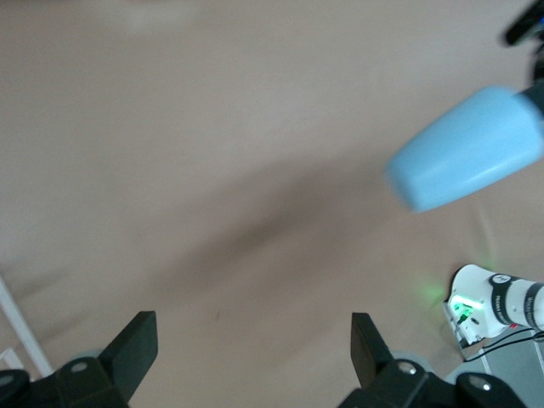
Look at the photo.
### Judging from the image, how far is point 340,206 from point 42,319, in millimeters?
633 mm

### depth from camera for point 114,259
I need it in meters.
0.605 m

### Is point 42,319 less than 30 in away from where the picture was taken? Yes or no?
yes

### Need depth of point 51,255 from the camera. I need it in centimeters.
56.7 cm

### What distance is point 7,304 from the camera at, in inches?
21.3 in

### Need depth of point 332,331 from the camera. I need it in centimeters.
78.4 cm

